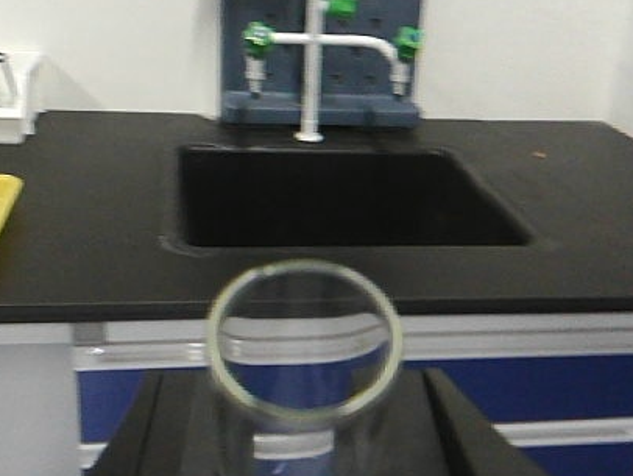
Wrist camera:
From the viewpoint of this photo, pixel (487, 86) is 162.0 cm away.
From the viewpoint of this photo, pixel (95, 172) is 120.6 cm away.
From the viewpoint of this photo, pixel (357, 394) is 9.1 cm away.
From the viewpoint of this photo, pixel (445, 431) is 10.1 cm away.
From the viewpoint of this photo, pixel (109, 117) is 147.0 cm away.
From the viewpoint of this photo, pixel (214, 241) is 142.0 cm away.
